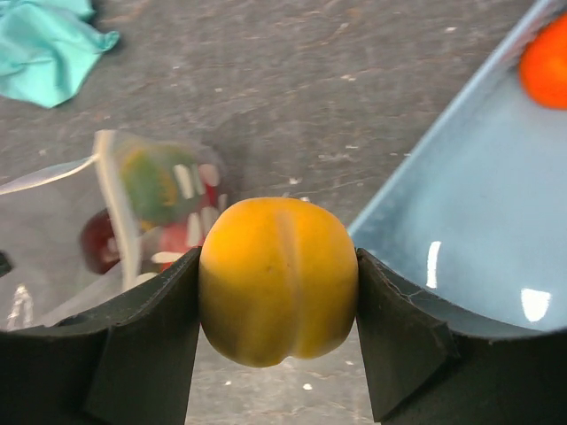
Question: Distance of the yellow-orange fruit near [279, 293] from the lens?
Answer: 108 mm.

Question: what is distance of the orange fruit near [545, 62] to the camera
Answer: 270 mm.

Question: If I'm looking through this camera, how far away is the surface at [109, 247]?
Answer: 330 mm.

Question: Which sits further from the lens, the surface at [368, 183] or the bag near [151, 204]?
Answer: The surface at [368, 183].

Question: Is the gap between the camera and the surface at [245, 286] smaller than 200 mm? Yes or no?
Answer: Yes.

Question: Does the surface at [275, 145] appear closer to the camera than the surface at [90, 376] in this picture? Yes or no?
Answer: No.

